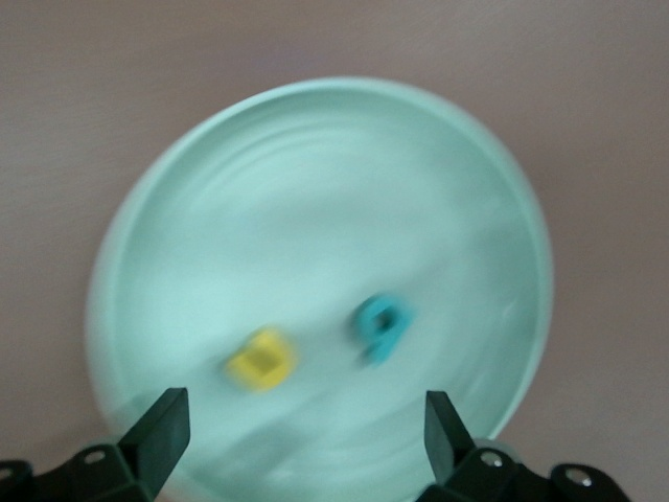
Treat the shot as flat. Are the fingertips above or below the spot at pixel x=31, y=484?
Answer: above
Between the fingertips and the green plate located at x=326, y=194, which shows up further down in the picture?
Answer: the fingertips
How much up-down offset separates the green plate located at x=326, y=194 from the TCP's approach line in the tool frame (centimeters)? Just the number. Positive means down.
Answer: -8.3
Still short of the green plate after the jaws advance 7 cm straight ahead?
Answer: no
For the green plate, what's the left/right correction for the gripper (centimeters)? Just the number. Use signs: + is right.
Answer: +0.6
